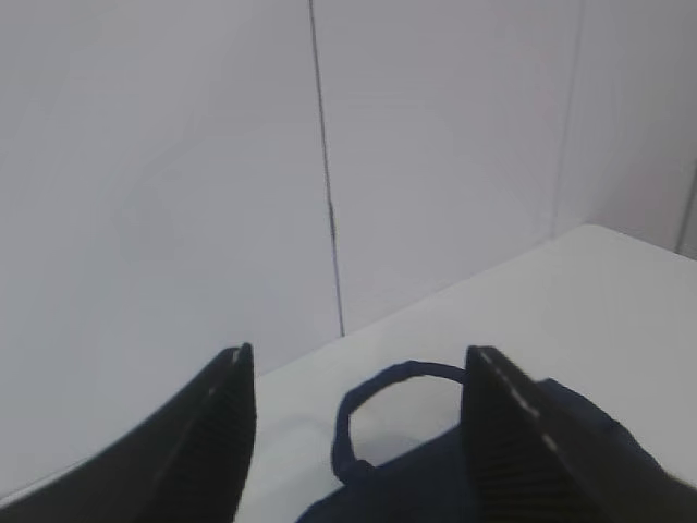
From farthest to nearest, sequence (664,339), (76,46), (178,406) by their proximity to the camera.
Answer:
(664,339) > (76,46) > (178,406)

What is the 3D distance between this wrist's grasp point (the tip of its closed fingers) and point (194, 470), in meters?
0.047

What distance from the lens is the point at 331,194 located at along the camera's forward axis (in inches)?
20.25

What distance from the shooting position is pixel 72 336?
1.427ft

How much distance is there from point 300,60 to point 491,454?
1.298 feet

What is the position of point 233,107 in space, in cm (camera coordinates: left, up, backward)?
(9.2, 10.9, -42.8)

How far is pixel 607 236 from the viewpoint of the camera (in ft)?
2.459

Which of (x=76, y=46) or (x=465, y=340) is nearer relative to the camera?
(x=76, y=46)

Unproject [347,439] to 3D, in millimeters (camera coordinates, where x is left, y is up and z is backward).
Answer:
(1, -176, -484)

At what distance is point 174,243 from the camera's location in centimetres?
44.8

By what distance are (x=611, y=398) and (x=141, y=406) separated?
43.5 centimetres

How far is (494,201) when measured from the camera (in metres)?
0.649

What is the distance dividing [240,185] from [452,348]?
11.47 inches

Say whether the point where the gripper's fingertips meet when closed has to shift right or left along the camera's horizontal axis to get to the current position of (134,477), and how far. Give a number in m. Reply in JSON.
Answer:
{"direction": "left", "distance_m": 0.031}

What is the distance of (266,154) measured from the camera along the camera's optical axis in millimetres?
459

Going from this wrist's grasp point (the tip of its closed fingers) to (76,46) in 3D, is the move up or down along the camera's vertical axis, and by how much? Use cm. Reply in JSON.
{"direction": "up", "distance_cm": 16.2}

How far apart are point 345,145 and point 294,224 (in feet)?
0.291

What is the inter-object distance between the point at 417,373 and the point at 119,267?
0.299 meters

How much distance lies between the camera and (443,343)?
591 millimetres

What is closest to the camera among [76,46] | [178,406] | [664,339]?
[178,406]

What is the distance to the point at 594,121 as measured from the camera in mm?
686

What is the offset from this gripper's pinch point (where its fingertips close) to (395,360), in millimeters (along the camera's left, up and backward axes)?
(-48, -93, -455)

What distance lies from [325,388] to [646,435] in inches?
11.48

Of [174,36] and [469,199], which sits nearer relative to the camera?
[174,36]

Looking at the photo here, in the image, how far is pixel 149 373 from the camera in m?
0.488

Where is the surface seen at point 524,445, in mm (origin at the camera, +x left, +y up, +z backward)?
(-27, -31, -83)

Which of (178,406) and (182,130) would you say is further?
(182,130)
